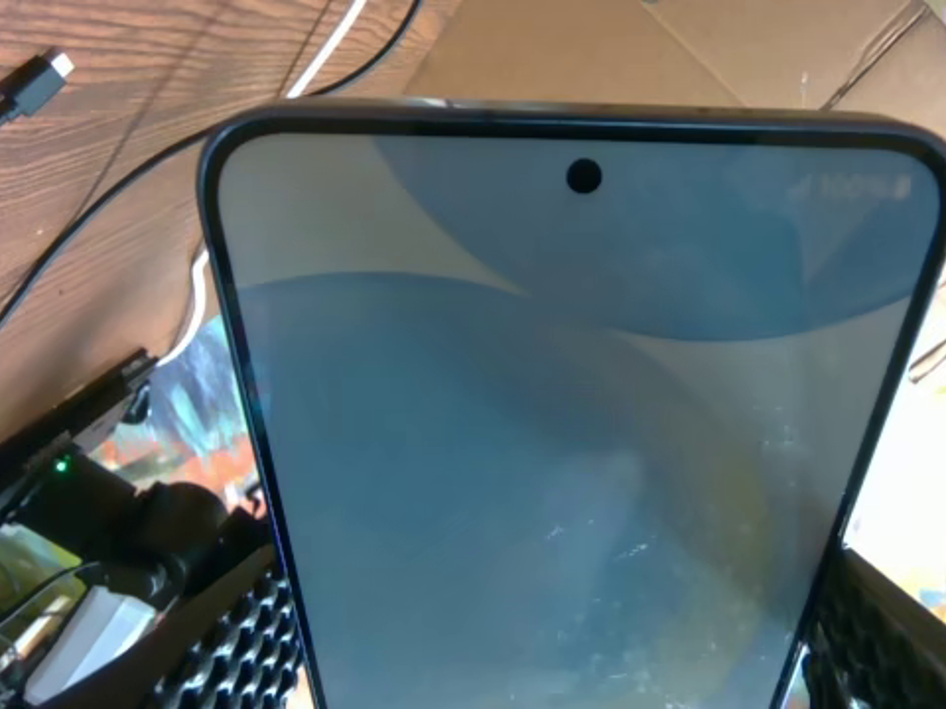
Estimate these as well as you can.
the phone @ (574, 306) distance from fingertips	1.9 inches
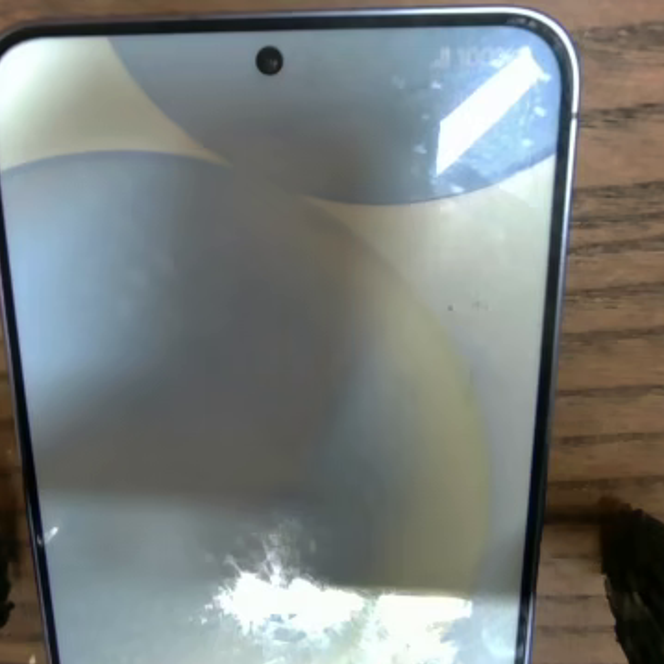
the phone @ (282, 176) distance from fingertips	2.2 inches
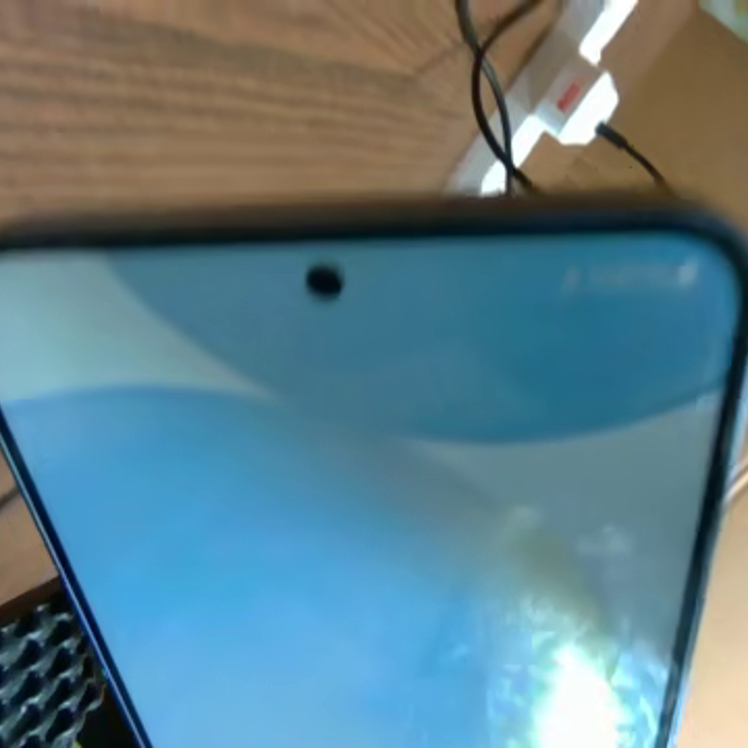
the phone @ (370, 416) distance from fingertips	1.6 inches
